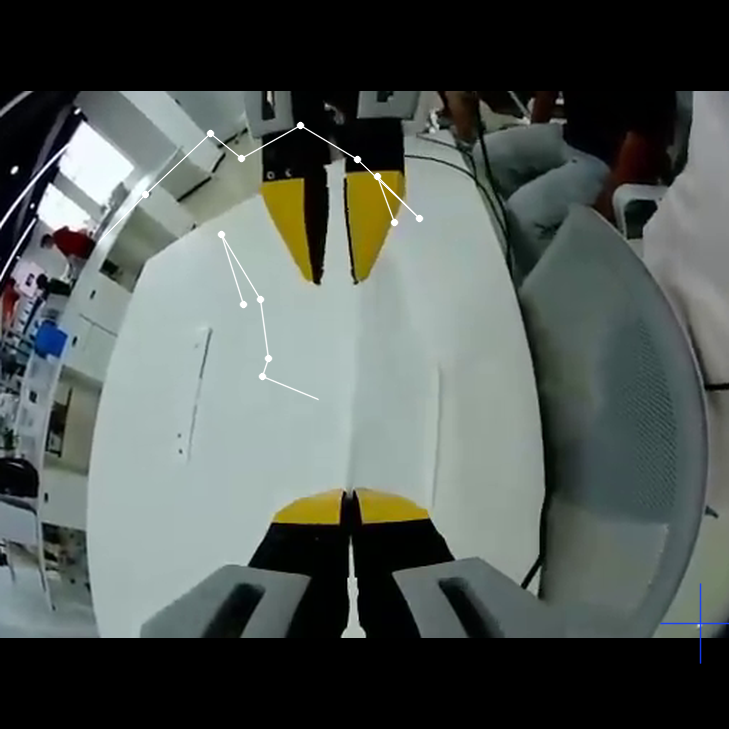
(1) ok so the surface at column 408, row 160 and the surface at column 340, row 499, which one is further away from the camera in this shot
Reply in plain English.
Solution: The surface at column 408, row 160, by depth.
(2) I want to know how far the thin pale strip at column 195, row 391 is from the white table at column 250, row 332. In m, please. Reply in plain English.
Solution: 0.171 metres
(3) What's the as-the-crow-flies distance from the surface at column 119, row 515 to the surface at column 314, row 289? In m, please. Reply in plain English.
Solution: About 0.761 metres apart.
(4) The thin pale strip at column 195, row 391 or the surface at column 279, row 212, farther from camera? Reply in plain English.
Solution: Probably the thin pale strip at column 195, row 391.
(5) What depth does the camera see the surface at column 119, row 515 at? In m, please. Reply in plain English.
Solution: Around 0.522 metres.
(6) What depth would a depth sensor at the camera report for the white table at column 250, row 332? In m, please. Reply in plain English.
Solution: Maybe 0.537 metres.
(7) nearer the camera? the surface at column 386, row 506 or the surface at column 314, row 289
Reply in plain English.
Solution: The surface at column 386, row 506, by the look of it.
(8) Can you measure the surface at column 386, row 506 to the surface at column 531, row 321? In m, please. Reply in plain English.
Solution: Close to 0.349 metres.
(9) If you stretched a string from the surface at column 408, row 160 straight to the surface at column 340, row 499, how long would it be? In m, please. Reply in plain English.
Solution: About 0.679 metres apart.
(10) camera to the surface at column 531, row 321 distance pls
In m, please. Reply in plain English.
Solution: About 0.353 metres from the camera.
